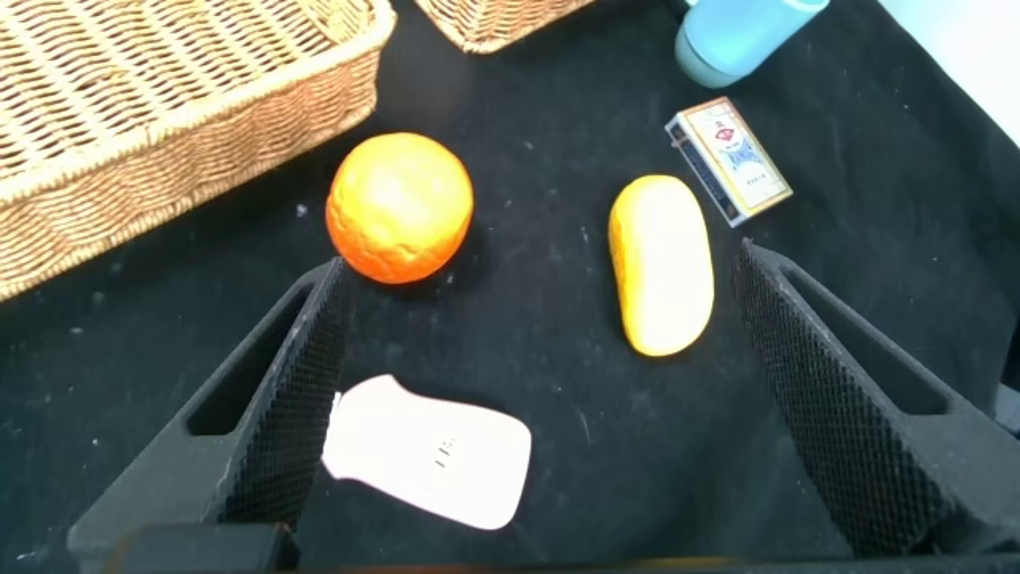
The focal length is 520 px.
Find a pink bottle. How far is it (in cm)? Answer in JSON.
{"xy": [426, 452], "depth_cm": 23.5}
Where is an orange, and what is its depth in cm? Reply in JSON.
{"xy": [399, 208], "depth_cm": 23.5}
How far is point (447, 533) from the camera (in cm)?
25.2
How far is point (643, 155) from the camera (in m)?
0.39
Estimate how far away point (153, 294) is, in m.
0.25
